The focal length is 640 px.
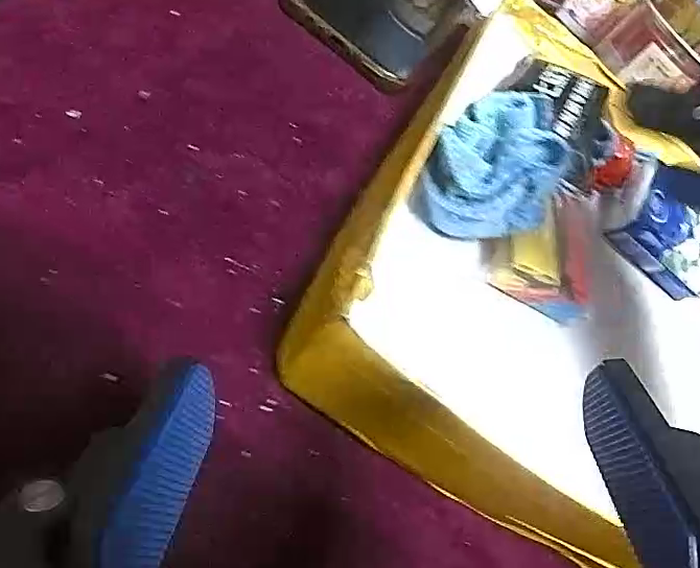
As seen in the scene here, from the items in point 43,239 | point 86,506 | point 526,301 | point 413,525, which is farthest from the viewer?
point 526,301

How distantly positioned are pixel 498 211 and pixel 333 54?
0.385 feet

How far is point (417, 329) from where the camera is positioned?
8.93 inches

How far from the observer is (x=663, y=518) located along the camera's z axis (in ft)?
0.260

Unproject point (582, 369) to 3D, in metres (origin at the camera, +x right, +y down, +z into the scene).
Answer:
(0.102, 0.040, 0.270)

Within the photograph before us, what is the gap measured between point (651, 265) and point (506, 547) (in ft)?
0.694

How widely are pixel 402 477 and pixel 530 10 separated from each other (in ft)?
1.042

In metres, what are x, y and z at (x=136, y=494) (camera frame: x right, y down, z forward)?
(-0.030, 0.031, 0.085)

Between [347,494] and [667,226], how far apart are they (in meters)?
0.259

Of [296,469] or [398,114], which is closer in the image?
[296,469]

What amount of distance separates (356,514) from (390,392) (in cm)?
4.0

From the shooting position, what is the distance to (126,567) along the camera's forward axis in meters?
0.078

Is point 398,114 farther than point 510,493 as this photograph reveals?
Yes

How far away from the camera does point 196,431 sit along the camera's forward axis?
4.38 inches

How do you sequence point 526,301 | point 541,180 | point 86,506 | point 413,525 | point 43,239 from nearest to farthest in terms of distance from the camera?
point 86,506
point 43,239
point 413,525
point 541,180
point 526,301

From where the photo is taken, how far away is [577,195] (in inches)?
12.49

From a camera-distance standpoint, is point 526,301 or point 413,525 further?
point 526,301

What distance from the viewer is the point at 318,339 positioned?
17.0 cm

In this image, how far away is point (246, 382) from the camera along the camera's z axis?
182 mm

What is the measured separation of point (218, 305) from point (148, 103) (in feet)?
0.261

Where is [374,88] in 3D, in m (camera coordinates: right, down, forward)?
(0.011, -0.094, 0.298)

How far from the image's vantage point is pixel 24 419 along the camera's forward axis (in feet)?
0.459

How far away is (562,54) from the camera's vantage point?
15.47 inches
